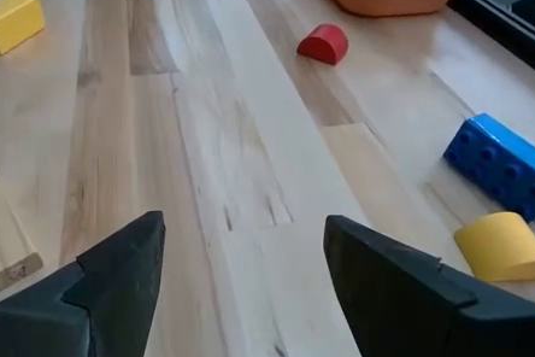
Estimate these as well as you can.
Imagine wiping the image blank with a sideways stroke beginning at the left border. Does the yellow block seen at <6, 21> vanish ahead of the centre point?
Answer: Yes.
Would it be wrong to deny that the blue block seen at <512, 167> is to the right of the yellow block seen at <6, 21>, from the camera's perspective?
Answer: Yes.
Is it correct to say that the yellow block seen at <6, 21> sits farther from the camera than the blue block seen at <512, 167>?
Answer: Yes.
If the robot must leave behind whichever item appears nearer the bottom of the photo, which of the blue block seen at <512, 167> or the yellow block seen at <6, 21> does it take?
Answer: The yellow block.
